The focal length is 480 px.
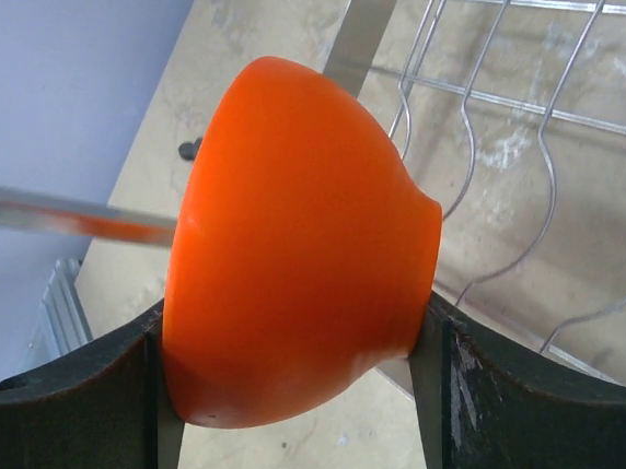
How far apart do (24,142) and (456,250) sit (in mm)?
487

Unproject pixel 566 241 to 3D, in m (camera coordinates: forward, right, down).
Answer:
(0.221, 0.117, 0.003)

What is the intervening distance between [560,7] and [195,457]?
15.92 inches

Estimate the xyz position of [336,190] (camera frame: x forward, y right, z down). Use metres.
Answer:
(0.107, 0.005, -0.010)

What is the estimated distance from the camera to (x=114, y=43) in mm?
509

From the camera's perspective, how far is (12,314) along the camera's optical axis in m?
0.649

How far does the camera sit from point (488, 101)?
0.255 meters

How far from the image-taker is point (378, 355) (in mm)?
122

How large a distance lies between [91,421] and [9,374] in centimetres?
79.2

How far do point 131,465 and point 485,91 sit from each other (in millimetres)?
245

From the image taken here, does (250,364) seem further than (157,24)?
No

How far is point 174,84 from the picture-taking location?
0.492 meters

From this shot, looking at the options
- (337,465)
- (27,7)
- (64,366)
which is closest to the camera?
(64,366)

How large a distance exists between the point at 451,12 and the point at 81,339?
528mm

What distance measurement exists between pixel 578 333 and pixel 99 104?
524 millimetres

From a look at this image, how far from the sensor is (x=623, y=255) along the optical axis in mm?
205

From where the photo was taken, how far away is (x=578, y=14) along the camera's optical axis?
0.230 metres

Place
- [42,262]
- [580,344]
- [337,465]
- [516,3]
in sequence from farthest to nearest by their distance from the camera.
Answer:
[42,262] → [337,465] → [516,3] → [580,344]

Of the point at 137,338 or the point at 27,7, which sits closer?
the point at 137,338

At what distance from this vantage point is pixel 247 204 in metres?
0.099

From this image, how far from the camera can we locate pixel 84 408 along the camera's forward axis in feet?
0.219

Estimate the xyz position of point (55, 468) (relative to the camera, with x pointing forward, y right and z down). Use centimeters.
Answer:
(5.9, -3.3, 3.0)

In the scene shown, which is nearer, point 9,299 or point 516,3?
point 516,3
